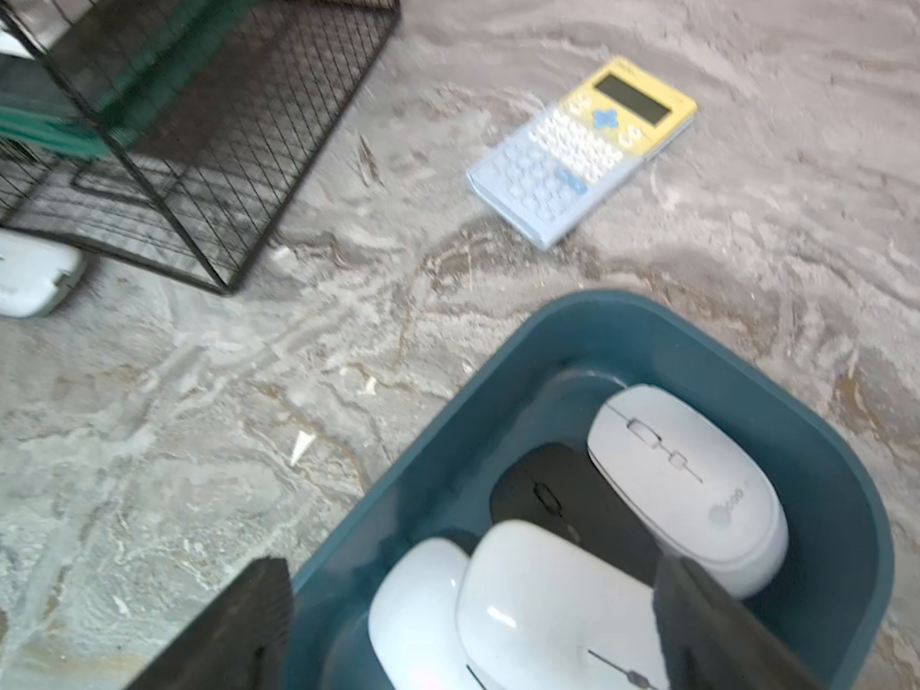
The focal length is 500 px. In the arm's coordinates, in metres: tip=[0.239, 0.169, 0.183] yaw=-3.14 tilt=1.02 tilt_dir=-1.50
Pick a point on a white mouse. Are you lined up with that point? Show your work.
White mouse: at (676, 467)
Where the gripper would land if lowered vertically: (512, 608)
Offset right in the image ≈ 0.080 m
Offset up in the image ≈ 0.055 m
Image right, in the arm's axes = (cos(yaw), sin(yaw)) = (cos(-3.14), sin(-3.14)) = (-1.000, -0.002)
Image up, in the arm's axes = (-sin(yaw), cos(yaw)) = (0.002, -1.000)
Move = offset right · image right + offset up · image up = 0.080 · (-1.000, -0.002) + 0.055 · (0.002, -1.000) = (-0.080, -0.055) m
Goal = tip + move = (0.239, 0.169) + (-0.080, -0.055) = (0.159, 0.114) m
Length of the move = √((-0.080)² + (-0.055)²) = 0.097 m
Lined up (within 0.02 m)? 0.097 ≥ 0.02, so no
